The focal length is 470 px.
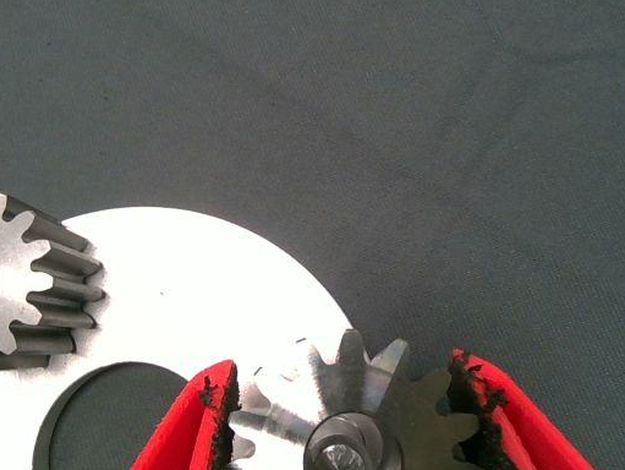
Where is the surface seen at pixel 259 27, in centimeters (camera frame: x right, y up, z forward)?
(-1.8, 7.1, 16.4)

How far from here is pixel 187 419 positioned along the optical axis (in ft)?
0.26

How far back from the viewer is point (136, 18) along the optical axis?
0.533 ft

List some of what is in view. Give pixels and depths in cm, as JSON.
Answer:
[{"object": "smaller gear", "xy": [352, 454], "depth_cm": 7.3}, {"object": "round steel plate", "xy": [212, 283], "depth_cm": 13.4}]

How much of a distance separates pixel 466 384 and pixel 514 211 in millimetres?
79

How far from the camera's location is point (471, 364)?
0.09 meters

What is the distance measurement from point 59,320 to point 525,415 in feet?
0.34

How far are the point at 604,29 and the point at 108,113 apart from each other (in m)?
0.17

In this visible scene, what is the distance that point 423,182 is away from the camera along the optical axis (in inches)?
5.92

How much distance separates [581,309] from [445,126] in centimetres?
7.0

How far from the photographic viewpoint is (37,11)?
0.532 feet

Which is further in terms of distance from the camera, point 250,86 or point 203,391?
point 250,86

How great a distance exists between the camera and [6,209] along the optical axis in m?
0.11

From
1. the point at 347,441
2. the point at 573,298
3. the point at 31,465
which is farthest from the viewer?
the point at 573,298

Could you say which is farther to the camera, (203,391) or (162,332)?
(162,332)

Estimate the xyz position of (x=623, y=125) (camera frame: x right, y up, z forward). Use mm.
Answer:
(100, 35, 153)

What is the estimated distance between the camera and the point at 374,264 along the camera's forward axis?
142 millimetres

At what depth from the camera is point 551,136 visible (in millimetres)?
153
